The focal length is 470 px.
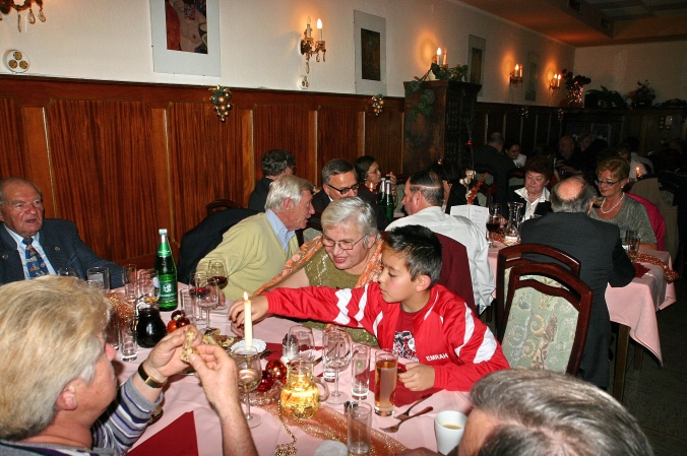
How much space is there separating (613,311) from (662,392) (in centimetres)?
90

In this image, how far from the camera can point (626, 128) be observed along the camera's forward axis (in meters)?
12.7

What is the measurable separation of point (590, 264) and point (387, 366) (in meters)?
1.66

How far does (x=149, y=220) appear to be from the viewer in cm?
446

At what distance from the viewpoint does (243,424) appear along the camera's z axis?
114 centimetres

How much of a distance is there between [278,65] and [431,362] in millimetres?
4550

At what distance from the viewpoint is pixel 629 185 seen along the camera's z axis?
5641 millimetres

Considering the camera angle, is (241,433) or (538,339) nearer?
(241,433)

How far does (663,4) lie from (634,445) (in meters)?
12.2

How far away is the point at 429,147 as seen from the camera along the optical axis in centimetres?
740

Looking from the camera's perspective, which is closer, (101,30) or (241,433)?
(241,433)

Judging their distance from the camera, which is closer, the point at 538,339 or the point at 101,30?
the point at 538,339

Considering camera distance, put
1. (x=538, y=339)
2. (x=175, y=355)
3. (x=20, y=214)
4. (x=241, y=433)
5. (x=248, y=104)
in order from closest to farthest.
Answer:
(x=241, y=433), (x=175, y=355), (x=538, y=339), (x=20, y=214), (x=248, y=104)

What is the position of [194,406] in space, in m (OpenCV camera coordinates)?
(-0.48, 0.58, 1.50)

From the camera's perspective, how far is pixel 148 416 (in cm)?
136

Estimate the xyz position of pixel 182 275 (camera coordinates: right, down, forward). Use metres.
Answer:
(-1.08, 0.32, 3.13)

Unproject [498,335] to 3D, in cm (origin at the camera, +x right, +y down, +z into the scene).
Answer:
(79, 55, 238)

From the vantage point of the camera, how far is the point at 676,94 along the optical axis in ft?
40.2

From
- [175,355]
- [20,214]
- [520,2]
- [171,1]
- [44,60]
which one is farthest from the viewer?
[520,2]

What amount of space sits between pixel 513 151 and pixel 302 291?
8034 mm

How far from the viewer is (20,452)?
958 millimetres

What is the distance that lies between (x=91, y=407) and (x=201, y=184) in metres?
3.97

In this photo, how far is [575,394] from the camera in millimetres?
692
